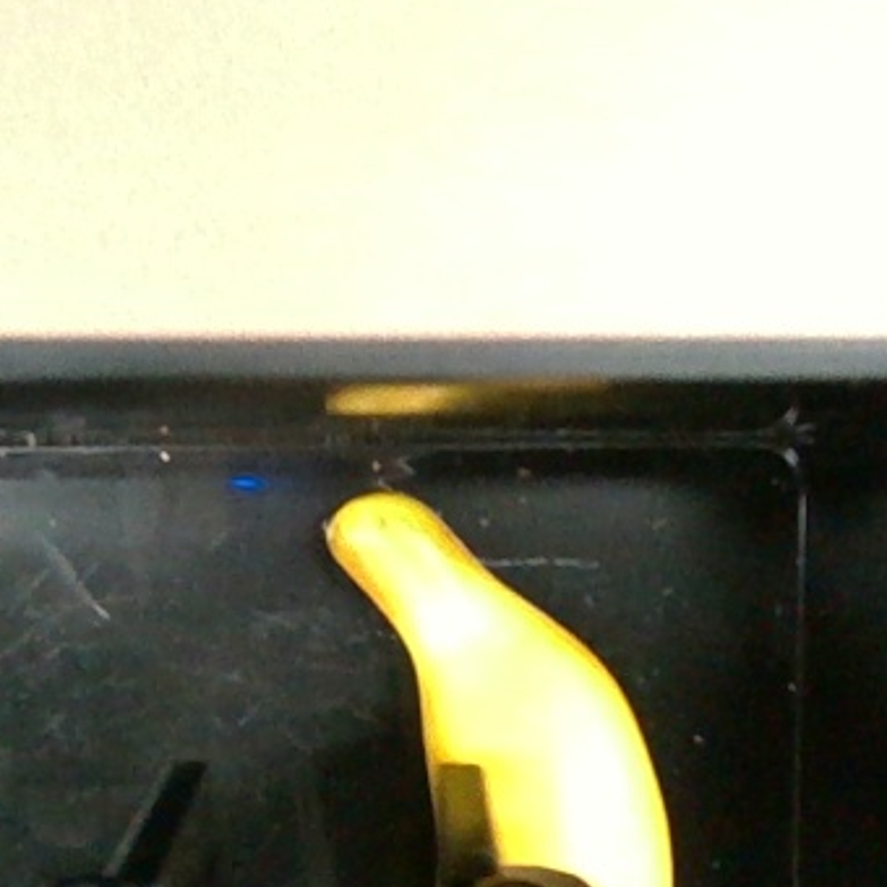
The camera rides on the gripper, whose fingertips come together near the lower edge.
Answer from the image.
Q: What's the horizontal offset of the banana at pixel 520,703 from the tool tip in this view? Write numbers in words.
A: three centimetres right
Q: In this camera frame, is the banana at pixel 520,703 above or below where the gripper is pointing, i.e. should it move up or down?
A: up
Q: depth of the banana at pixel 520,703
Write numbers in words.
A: sixteen centimetres
